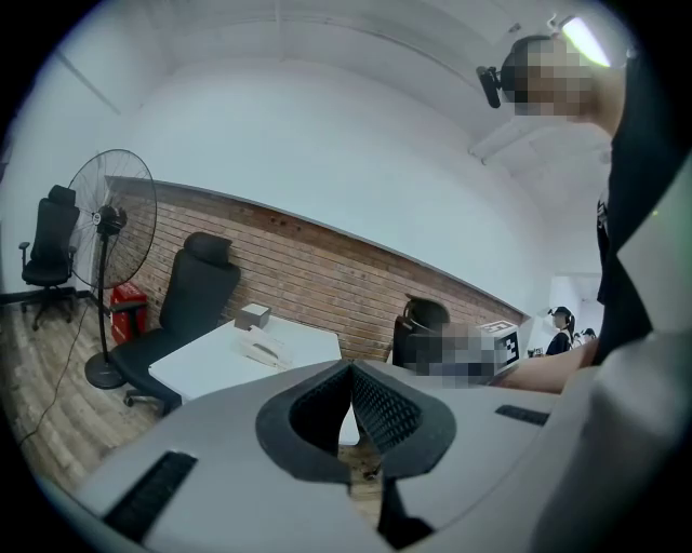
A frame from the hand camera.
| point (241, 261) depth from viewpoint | 100.2 centimetres |
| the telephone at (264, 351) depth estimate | 51.0 centimetres |
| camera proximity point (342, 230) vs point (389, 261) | point (342, 230) |
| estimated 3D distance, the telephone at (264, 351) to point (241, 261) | 76.1 centimetres |
